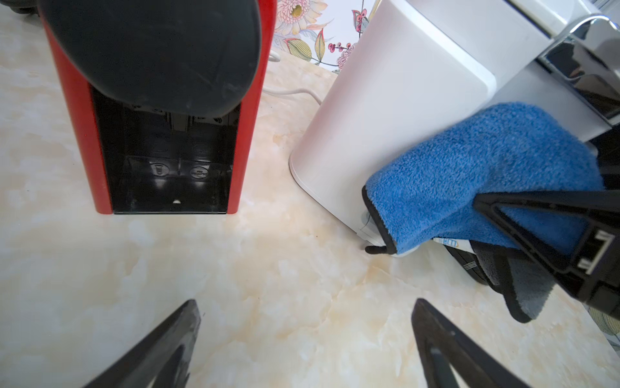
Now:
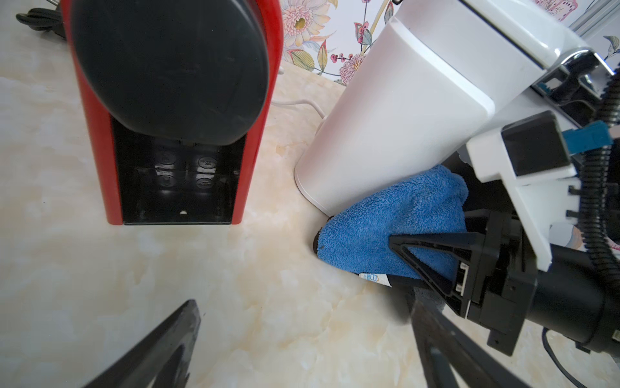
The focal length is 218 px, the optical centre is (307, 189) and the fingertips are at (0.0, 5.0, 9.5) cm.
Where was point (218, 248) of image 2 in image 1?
[214, 238]
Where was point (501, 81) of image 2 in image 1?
[503, 52]
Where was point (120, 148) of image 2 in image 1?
[107, 131]
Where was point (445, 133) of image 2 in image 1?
[444, 112]
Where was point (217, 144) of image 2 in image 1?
[206, 116]
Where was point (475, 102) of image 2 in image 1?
[475, 78]
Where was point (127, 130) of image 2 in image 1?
[108, 101]
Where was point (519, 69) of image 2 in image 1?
[523, 38]
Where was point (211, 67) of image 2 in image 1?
[195, 24]
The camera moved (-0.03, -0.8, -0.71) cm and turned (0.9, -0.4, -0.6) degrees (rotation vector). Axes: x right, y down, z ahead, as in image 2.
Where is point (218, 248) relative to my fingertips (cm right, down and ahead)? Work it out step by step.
Same point in image 1: (214, 238)
Lens distortion: small
Without the rotation = (214, 238) rotated by (-0.9, 0.4, 0.6) degrees = (215, 240)
Shift in y = 240 − 248 = -8 px, too small to triangulate
Depth ≈ 20.4 cm
Right of the camera ≈ -8.3 cm
Down from the camera ≈ 5.2 cm
From the fingertips = (right, down, depth) − fingertips = (-8.3, 5.2, 20.4) − (0.0, 5.0, 9.5) = (-8.3, 0.2, 10.9) cm
Would the fingertips close on that exact spot? no
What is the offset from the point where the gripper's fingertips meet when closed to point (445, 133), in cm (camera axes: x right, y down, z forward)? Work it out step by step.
Same point in image 1: (444, 112)
Lens distortion: small, but non-square pixels can throw off triangulation
Depth ≈ 17.7 cm
Right of the camera ≈ 11.3 cm
Down from the camera ≈ -4.2 cm
From the fingertips = (right, down, depth) − fingertips = (11.3, -4.2, 17.7) − (0.0, 5.0, 9.5) = (11.3, -9.2, 8.2) cm
Would the fingertips close on that exact spot? no
